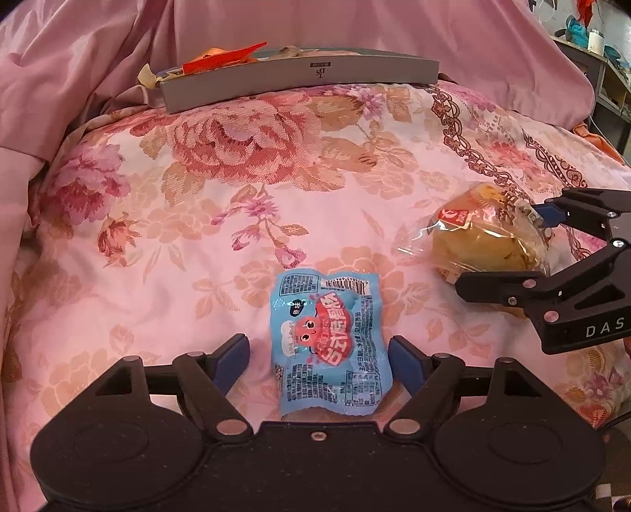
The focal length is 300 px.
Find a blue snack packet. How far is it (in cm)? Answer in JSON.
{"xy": [329, 347], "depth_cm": 14.0}
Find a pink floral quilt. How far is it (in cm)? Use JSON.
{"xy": [245, 189], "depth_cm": 24.2}
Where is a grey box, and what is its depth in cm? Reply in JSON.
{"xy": [303, 77], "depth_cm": 25.8}
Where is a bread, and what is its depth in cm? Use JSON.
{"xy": [489, 240], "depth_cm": 13.8}
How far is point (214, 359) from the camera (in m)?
0.11
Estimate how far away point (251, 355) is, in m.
0.15
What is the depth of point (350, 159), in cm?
27.0
